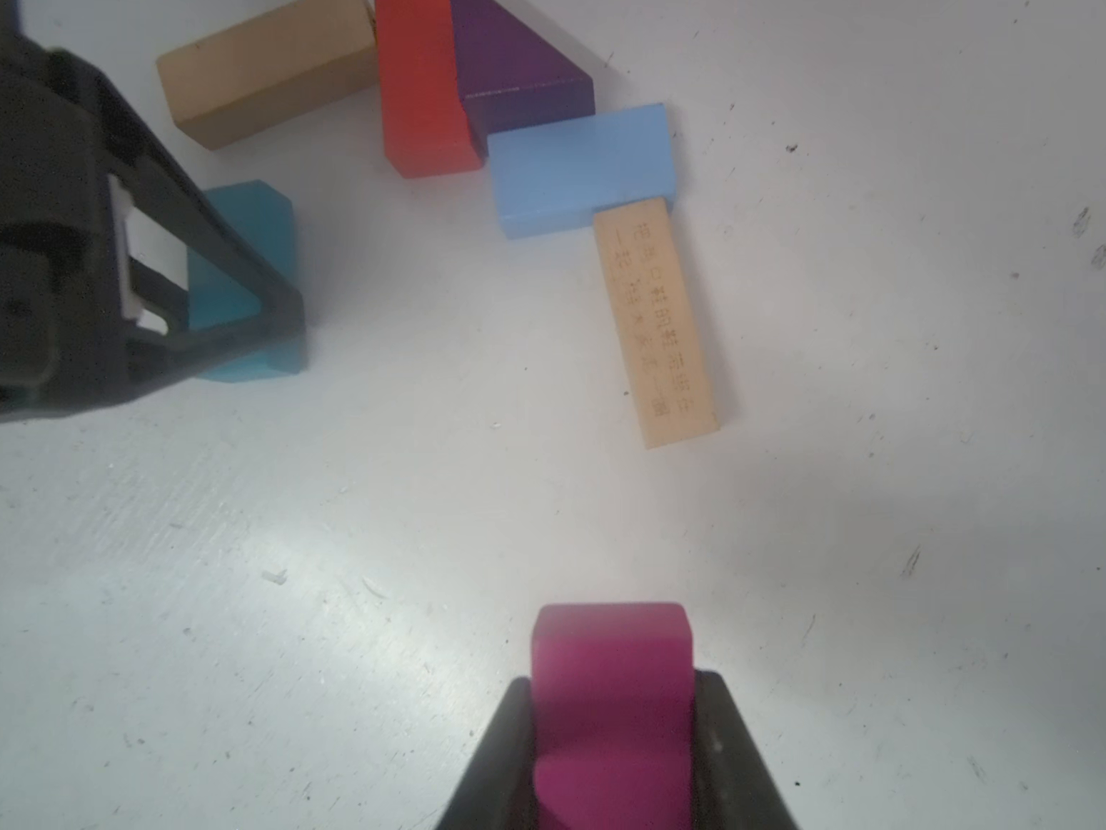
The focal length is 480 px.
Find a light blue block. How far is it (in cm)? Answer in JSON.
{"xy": [572, 167], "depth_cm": 15.5}
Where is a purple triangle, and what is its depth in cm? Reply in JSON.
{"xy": [520, 84], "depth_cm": 14.2}
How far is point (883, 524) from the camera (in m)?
0.15
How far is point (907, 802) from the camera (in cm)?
14.9
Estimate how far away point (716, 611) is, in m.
0.16
